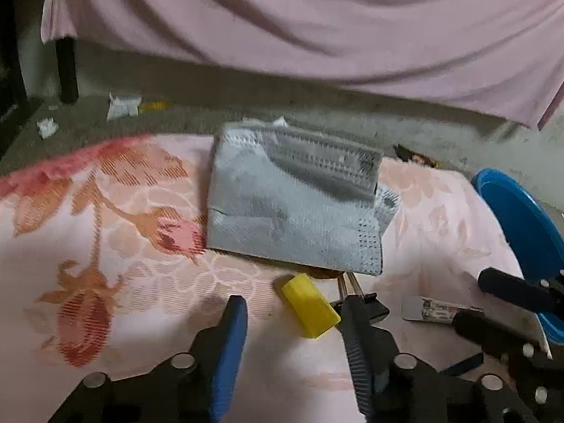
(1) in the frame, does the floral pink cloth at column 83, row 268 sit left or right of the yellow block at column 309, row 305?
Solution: left
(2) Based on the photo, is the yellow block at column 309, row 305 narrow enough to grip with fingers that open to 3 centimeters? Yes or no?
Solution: yes
